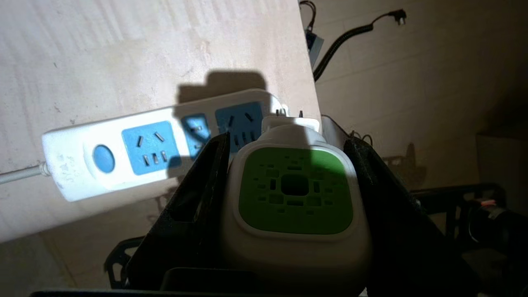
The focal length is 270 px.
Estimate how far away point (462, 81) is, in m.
1.152
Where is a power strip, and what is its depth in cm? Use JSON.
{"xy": [112, 155], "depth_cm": 19.1}
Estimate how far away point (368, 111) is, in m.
1.113
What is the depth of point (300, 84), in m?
0.236
